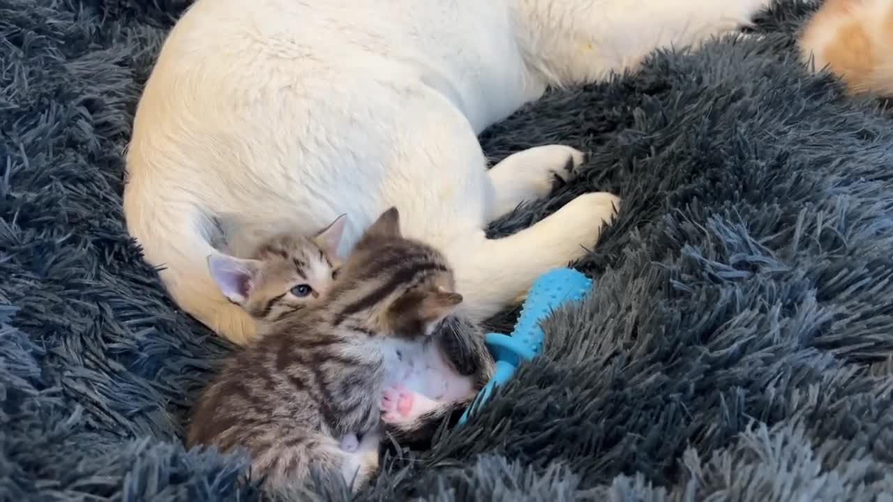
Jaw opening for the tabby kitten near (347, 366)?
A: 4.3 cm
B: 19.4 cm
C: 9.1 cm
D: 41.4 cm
C
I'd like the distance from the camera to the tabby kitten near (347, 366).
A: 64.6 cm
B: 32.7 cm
A
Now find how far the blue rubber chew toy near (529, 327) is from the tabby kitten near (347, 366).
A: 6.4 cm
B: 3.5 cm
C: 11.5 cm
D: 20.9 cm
C
